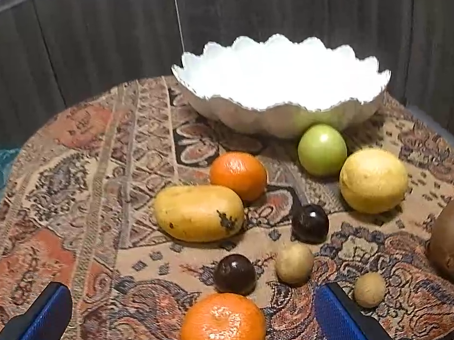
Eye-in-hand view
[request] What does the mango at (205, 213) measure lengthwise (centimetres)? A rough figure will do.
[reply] 7 centimeters
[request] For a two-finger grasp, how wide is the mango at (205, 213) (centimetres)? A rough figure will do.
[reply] 4 centimeters
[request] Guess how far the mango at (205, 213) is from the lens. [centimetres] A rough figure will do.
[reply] 21 centimeters
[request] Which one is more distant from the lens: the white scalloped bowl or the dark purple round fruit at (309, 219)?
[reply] the white scalloped bowl
